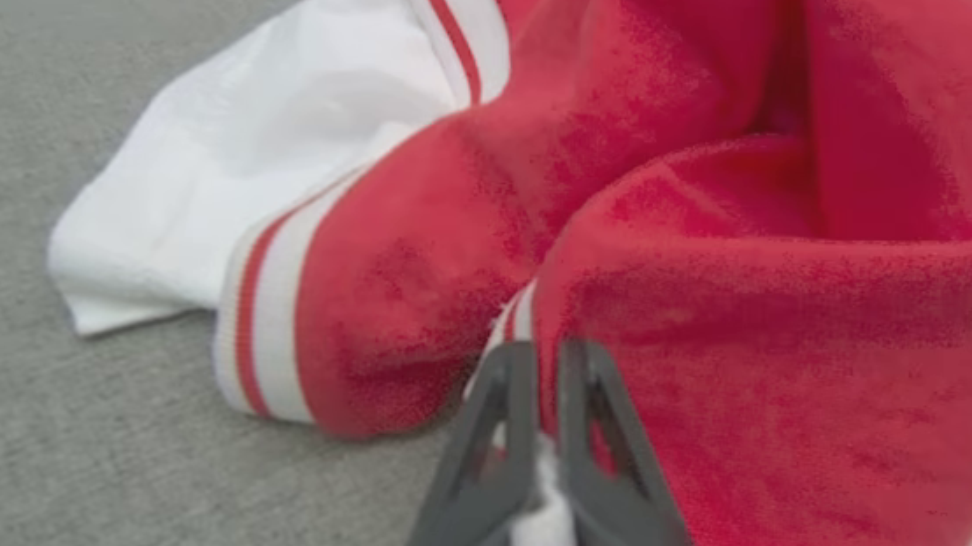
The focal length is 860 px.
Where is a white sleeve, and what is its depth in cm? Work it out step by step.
Position in the image: (327, 86)
Edge pixels: (65, 299), (411, 12)
Apparent size = √((411 - 65)² + (299 - 12)²) = 450 px
Actual size ≈ 10.0 cm
Depth = focal length · actual size / apparent size = 860 · 10.0 / 450 = 19.1 cm
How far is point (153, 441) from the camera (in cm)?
14.7
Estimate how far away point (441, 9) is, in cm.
19.9
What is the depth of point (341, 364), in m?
0.14
